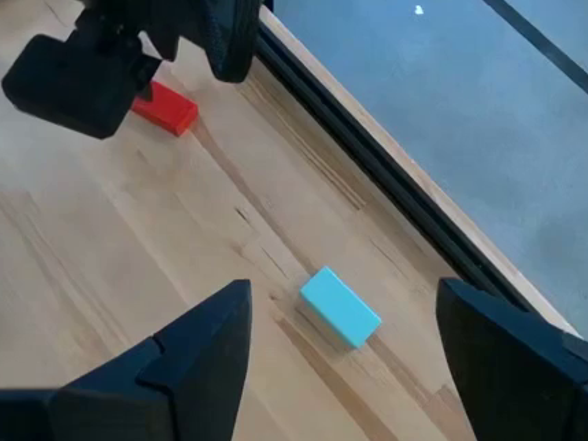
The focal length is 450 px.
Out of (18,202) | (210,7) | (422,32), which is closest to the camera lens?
(210,7)

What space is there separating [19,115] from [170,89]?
128mm

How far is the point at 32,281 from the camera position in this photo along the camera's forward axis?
0.338m

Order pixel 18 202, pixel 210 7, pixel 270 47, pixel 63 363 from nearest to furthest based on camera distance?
pixel 210 7 < pixel 63 363 < pixel 18 202 < pixel 270 47

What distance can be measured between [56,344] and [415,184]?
11.90 inches

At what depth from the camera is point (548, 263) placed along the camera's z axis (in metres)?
1.314

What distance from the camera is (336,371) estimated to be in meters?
0.333

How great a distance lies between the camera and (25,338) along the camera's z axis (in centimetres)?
32.4

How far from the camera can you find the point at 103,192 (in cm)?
36.6

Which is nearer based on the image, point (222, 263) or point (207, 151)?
point (222, 263)

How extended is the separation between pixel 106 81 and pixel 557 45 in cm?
183.3

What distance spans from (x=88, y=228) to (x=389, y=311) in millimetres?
248

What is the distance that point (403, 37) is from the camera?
156.3cm

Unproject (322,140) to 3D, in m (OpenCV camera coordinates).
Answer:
(0.026, -0.072, 0.399)

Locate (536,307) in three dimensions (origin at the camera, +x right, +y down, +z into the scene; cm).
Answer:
(19.4, 7.0, 34.9)

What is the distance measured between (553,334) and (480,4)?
74.86 inches

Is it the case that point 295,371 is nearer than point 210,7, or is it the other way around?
point 210,7

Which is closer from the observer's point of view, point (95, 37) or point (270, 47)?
point (95, 37)

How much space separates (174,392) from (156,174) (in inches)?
13.20

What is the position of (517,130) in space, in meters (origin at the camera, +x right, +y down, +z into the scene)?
(0.752, -0.302, 1.469)

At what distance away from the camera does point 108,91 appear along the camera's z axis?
9.86 inches

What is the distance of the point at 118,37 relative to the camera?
0.267 m

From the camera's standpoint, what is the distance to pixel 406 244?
37.2 cm
